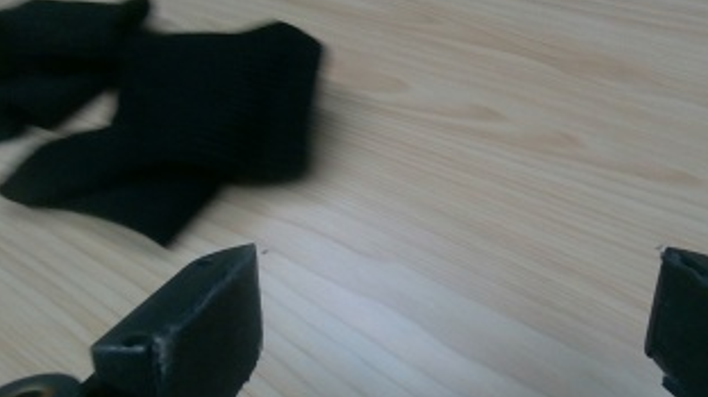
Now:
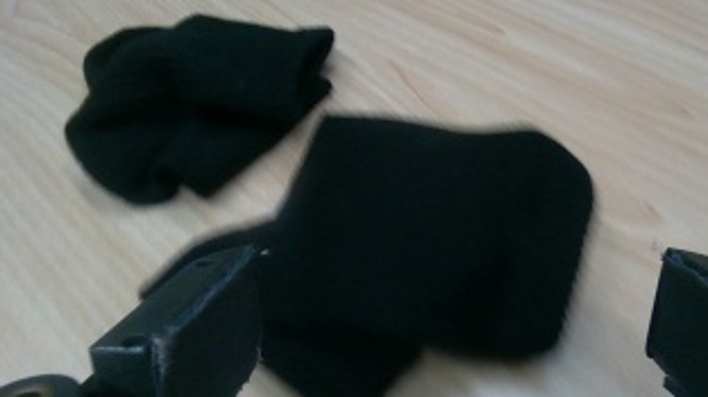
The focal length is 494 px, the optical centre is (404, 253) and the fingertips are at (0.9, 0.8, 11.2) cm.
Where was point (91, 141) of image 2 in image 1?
out of view
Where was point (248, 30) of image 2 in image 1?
[78, 5]
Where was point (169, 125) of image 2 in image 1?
[13, 78]
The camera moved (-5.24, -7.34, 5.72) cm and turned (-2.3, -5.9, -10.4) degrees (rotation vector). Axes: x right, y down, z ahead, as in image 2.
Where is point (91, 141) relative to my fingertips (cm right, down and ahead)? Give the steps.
In image 1: out of view, so can't triangulate
Estimated depth ~ 18.4 cm
Right of the camera = (x - centre x) * depth / focal length = (91 - 404) * 18.4 / 494 = -11.7 cm
Down from the camera = (y - centre y) * depth / focal length = (141 - 253) * 18.4 / 494 = -4.2 cm
From the fingertips = (right, down, depth) - fingertips = (-11.7, -4.2, 18.4) - (0.9, 0.8, 11.2) = (-12.6, -5.0, 7.2) cm
Between the fingers? no
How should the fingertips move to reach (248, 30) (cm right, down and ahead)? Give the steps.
In image 1: (78, 5)
Lens distortion: small
With the camera's turn undone = (78, 5) rotated by (2.3, 5.9, 10.4) degrees = (189, -55)
Shift in y = -55 - 30 = -85 px
Pixels from centre = -55 - 253 = -308 px
Depth = (focal length * move down - pixels from centre * move ahead) / shift = (494 * (-7.34) - (-308) * 5.72) / (-85) = (-3625.96 - (-1761.76)) / (-85) = -1864.2 / (-85) = 21.9 cm
Right of the camera = (x - centre x) * depth / focal length = (248 - 404) * 21.9 / 494 = -6.9 cm
Down from the camera = (y - centre y) * depth / focal length = (30 - 253) * 21.9 / 494 = -9.9 cm
From the fingertips = (right, down, depth) - fingertips = (-6.9, -9.9, 21.9) - (0.9, 0.8, 11.2) = (-7.8, -10.7, 10.7) cm
Between the fingers? no
